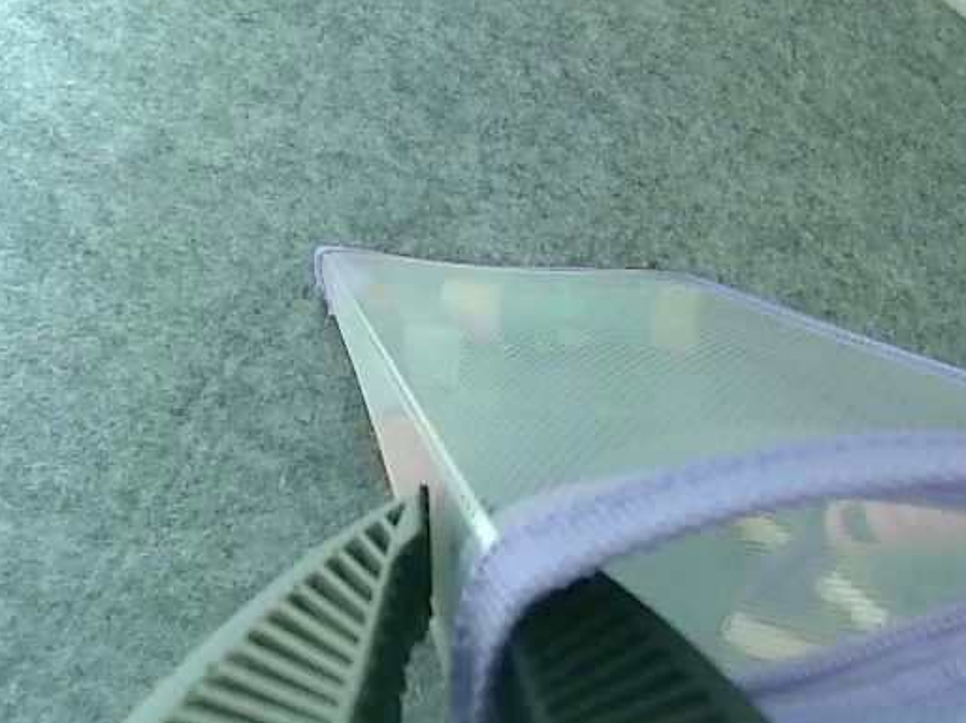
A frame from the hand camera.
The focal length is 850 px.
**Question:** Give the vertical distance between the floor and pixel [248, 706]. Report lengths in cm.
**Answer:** It's 17.8cm up.

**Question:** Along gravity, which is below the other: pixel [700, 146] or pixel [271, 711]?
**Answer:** Pixel [700, 146] is lower.

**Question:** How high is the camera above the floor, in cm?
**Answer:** The camera is at 27.7cm.

